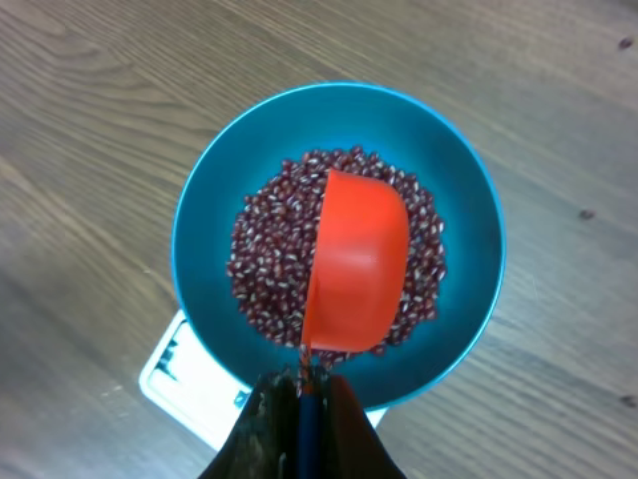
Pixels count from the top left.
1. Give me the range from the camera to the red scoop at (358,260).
The red scoop at (358,260) appears at a camera distance of 5.0 inches.
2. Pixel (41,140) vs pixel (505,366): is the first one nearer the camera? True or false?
false
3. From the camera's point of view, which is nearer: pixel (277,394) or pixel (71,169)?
In the depth comparison of pixel (277,394) and pixel (71,169), the closer one is pixel (277,394).
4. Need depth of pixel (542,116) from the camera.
Along the camera's viewing axis, pixel (542,116) is 12.5 inches out.
